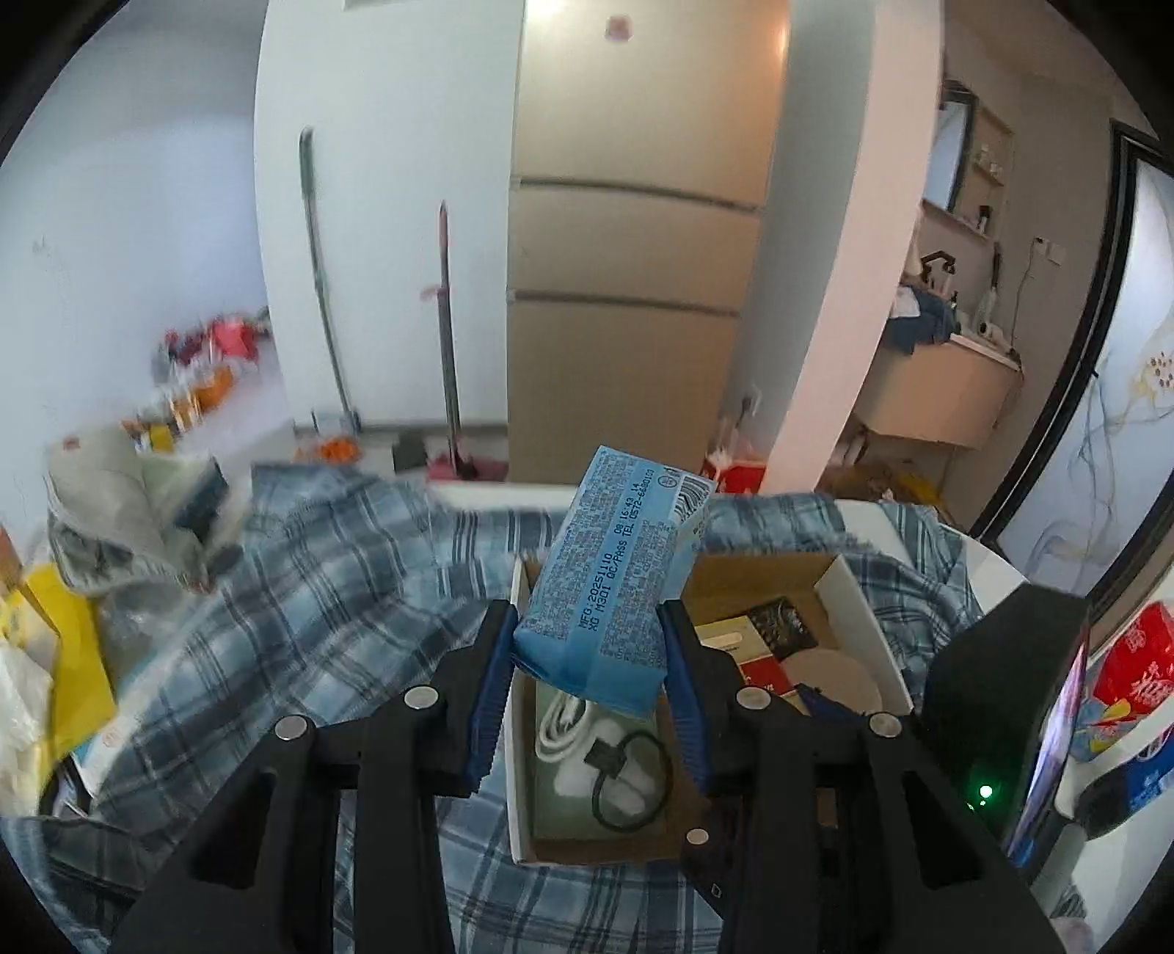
Query: What is the 3D position of the blue tissue pack relative to the camera, given as x, y, z in millimeters with axes x right, y down, z forward?
Result: 1, 35, 111
